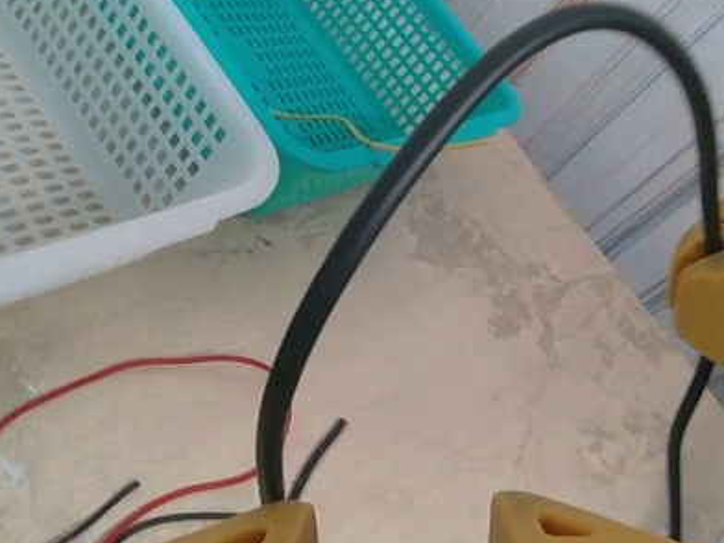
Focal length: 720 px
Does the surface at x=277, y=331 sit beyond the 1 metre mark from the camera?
nope
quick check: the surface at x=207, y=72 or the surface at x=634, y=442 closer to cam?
The surface at x=207, y=72 is in front.
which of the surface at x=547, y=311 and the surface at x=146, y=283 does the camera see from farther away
The surface at x=547, y=311 is the more distant one.
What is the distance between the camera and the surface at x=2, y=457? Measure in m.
0.340 metres from the camera.
